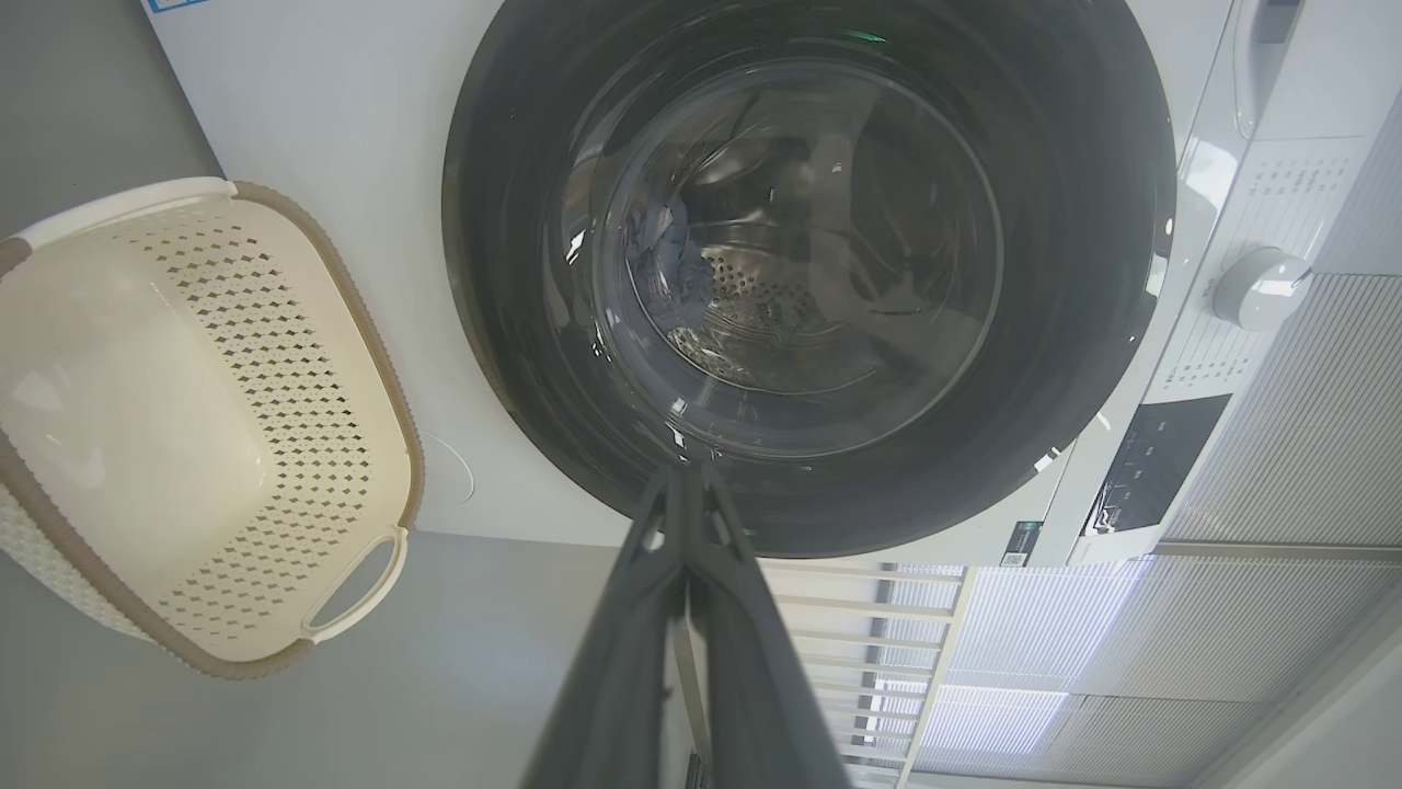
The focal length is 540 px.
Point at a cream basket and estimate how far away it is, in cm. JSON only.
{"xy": [211, 475], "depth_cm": 41.5}
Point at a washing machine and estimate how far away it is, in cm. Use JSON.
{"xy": [805, 244], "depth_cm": 40.9}
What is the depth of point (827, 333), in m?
0.437
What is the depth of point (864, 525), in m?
0.441
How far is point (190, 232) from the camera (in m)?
0.327
